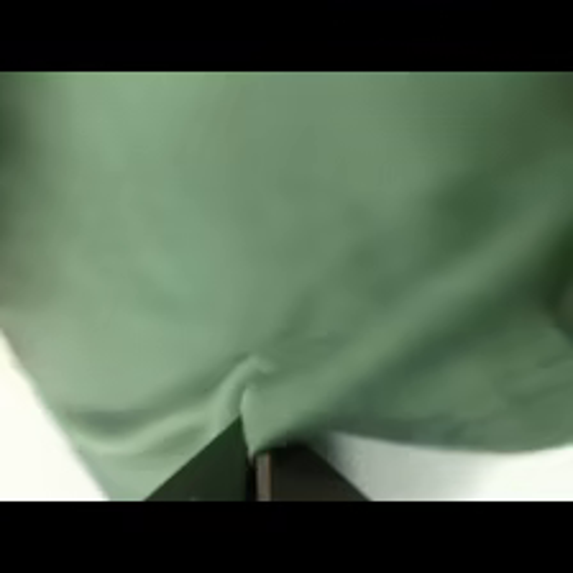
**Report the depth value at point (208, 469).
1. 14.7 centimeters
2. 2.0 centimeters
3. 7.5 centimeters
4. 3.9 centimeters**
1

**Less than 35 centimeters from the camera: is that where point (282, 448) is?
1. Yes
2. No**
1

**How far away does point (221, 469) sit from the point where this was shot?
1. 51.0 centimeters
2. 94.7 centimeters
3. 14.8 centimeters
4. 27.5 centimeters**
3

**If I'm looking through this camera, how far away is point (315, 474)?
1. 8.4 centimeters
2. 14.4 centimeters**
2

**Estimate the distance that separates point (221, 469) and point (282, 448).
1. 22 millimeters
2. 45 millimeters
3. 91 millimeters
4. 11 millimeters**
1

